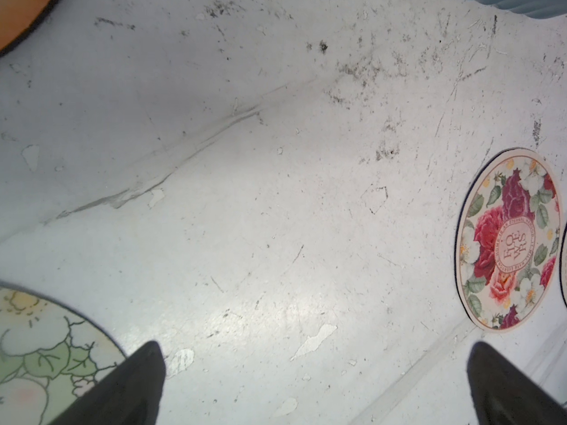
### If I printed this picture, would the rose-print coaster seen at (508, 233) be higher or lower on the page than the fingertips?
higher

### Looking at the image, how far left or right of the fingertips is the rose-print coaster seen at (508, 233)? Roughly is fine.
19 centimetres to the right

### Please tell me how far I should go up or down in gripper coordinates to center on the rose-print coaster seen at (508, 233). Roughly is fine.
9 centimetres down

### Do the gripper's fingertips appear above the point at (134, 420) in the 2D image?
yes

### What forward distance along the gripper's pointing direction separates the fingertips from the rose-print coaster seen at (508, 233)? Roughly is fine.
19 centimetres

